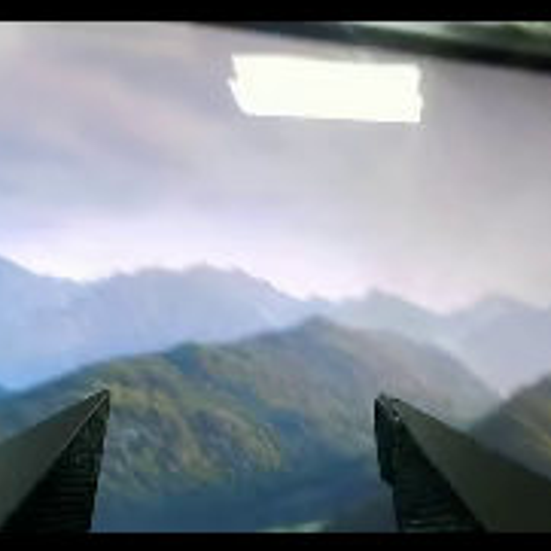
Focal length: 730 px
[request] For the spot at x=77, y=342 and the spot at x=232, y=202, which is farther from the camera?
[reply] the spot at x=232, y=202
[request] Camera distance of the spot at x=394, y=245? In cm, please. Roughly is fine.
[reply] approximately 83 centimetres
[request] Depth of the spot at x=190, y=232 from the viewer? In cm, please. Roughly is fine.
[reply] approximately 70 centimetres
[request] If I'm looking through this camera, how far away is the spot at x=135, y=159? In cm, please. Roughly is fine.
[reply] approximately 72 centimetres
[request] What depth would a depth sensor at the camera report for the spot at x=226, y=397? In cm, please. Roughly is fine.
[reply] approximately 70 centimetres
